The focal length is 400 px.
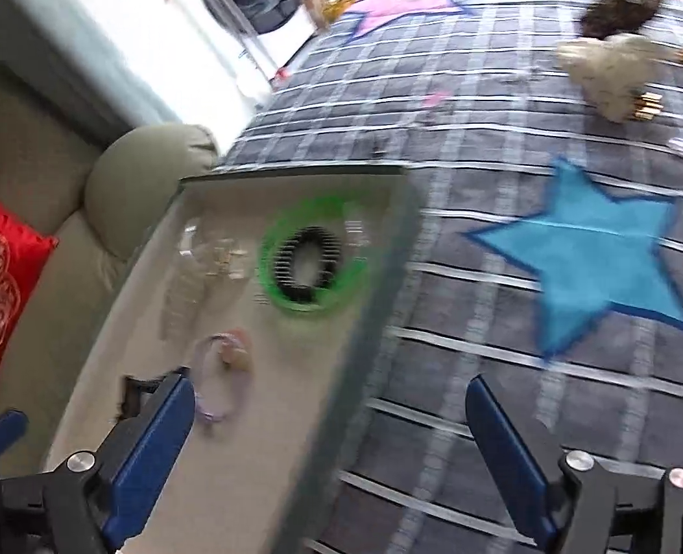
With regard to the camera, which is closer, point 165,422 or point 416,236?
point 165,422

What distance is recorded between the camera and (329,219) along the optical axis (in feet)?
0.817

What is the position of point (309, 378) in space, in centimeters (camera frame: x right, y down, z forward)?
(-1.7, 5.4, 20.8)

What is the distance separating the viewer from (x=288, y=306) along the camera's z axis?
232mm

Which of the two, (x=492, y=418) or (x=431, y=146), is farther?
(x=431, y=146)

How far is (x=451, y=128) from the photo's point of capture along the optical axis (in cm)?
26.8

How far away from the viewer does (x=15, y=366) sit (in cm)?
55.6

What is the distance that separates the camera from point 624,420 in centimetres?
13.5

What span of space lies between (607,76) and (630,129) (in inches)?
1.56

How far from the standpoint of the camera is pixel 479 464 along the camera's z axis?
6.13 inches

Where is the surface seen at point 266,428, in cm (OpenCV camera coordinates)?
(-4.0, 8.2, 20.2)

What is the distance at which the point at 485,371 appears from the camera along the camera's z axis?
0.579 ft

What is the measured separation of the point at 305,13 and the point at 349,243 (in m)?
2.013

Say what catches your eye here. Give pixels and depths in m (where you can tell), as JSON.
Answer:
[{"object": "blue star", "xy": [593, 254], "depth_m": 0.180}, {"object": "green bangle", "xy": [311, 254]}, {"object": "dark hairpiece", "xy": [622, 11], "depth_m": 0.216}, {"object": "grey checked bedspread", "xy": [469, 481], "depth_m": 0.153}, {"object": "purple bracelet", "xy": [226, 377]}]

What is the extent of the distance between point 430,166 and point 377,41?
233mm

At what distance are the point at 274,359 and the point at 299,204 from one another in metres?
0.104

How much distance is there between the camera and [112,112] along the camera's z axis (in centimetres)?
79.4

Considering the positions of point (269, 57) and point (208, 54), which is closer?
point (208, 54)
